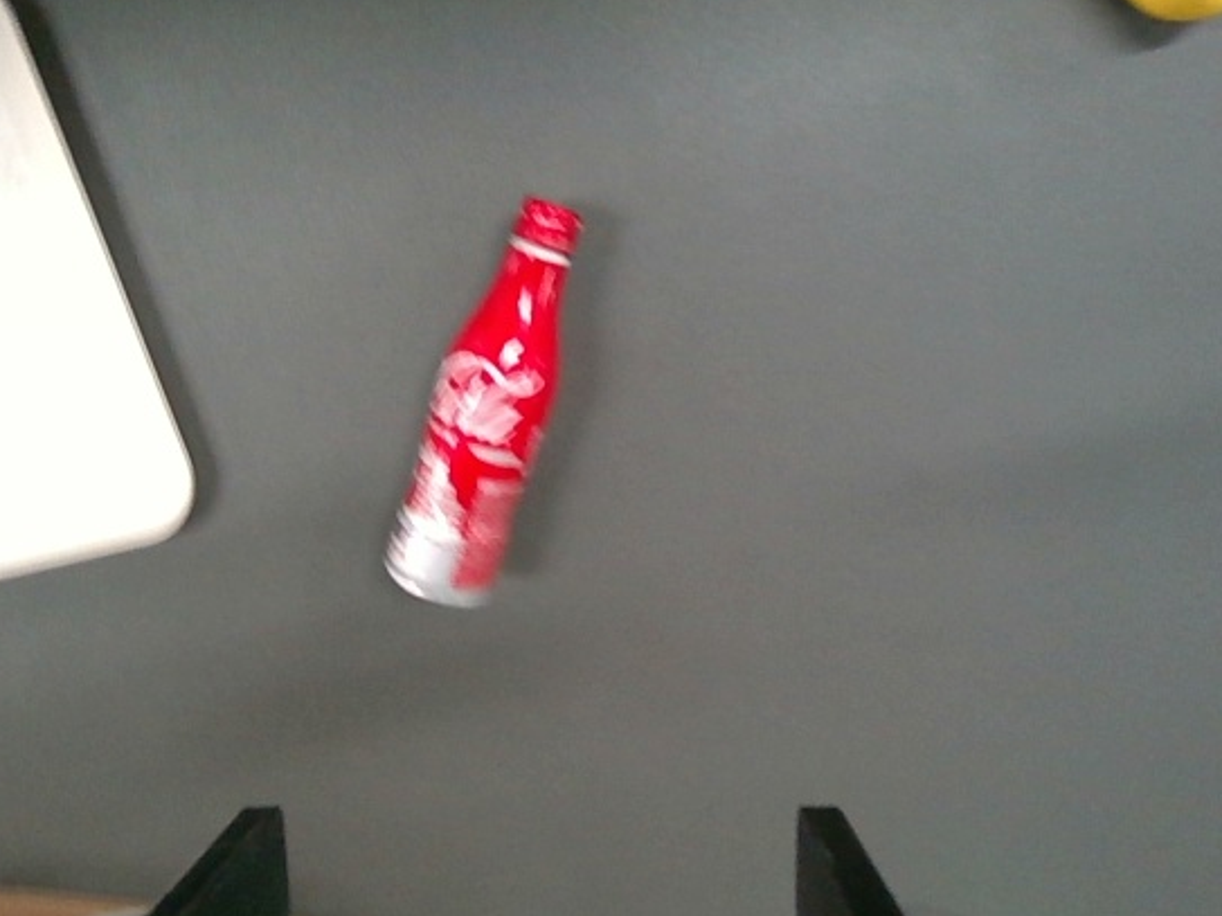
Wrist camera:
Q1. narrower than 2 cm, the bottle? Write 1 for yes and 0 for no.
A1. 0

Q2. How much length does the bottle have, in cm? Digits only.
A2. 18.5

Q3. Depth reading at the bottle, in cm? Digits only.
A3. 37.6

